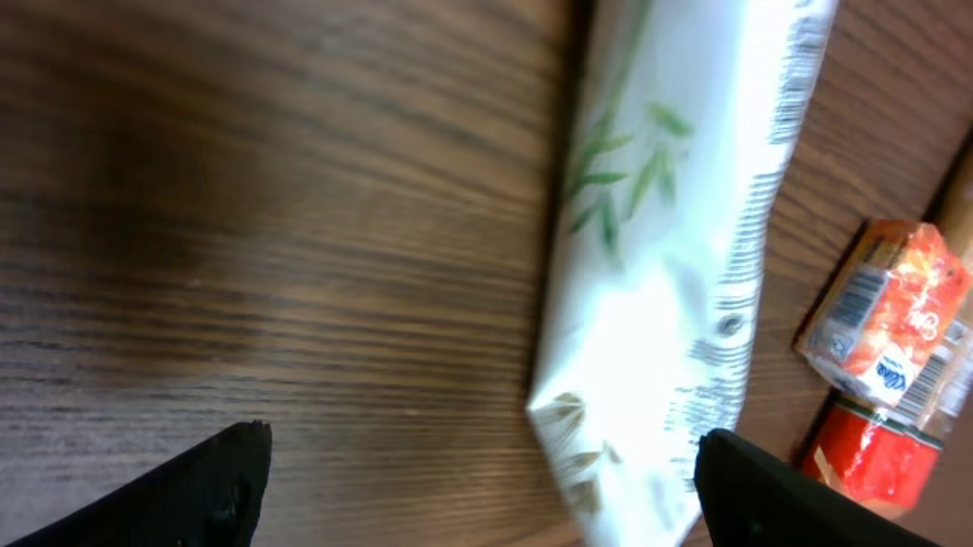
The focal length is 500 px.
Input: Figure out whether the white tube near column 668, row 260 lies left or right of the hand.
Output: Right
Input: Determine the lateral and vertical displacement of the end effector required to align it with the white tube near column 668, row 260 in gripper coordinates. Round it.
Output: Right by 5 cm / up by 2 cm
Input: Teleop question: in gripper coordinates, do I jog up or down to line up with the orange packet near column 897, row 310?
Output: Down
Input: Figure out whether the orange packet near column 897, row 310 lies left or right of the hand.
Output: Right
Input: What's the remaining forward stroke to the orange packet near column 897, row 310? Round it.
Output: About 12 cm
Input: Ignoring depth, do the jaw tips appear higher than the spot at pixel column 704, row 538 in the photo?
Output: Yes
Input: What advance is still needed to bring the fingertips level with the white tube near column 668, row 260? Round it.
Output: About 4 cm
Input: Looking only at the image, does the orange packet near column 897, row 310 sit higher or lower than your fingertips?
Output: Higher
